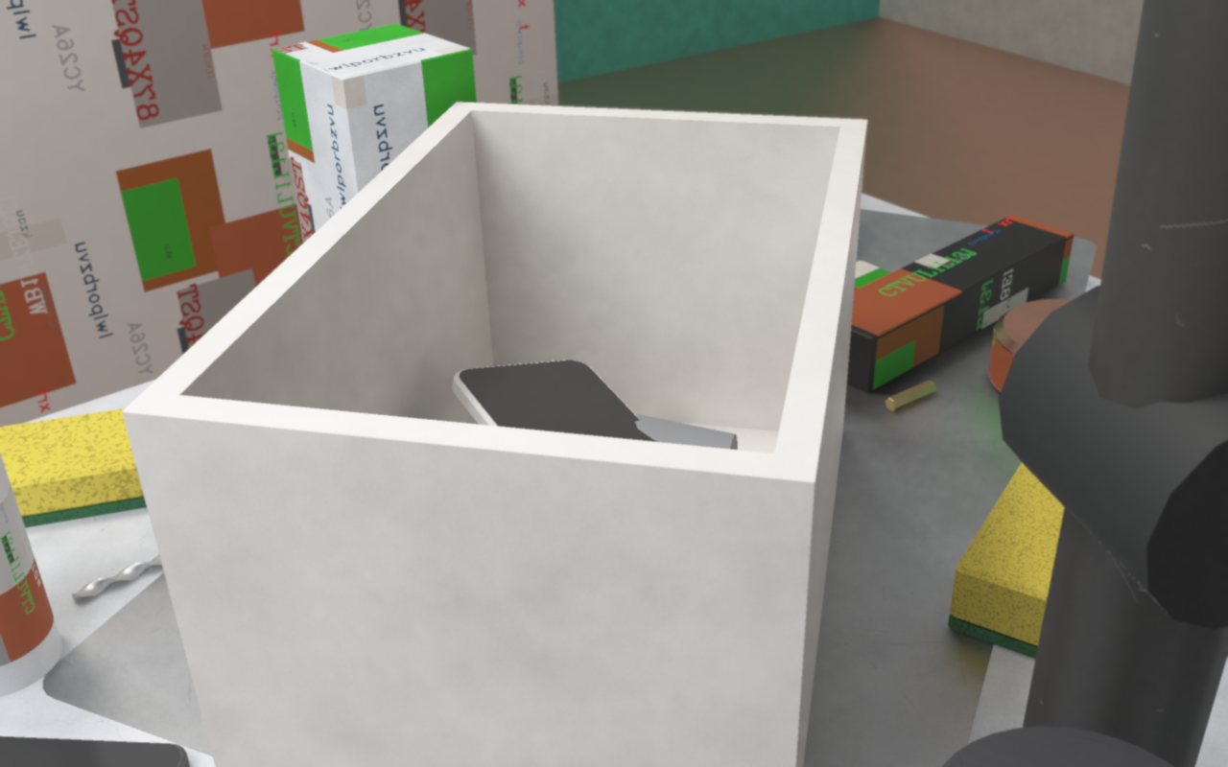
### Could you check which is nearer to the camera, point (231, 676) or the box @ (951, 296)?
Point (231, 676)

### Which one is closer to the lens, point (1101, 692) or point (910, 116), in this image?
Point (1101, 692)

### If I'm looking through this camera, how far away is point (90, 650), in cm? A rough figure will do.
52 centimetres

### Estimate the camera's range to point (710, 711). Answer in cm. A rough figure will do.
37 centimetres

